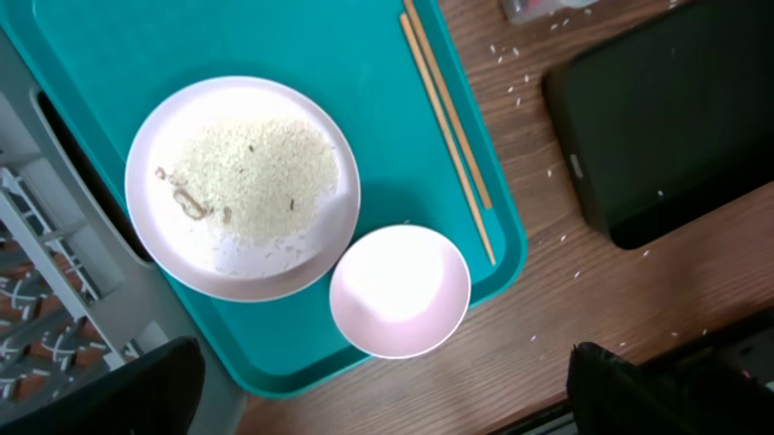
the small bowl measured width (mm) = 118
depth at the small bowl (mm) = 366
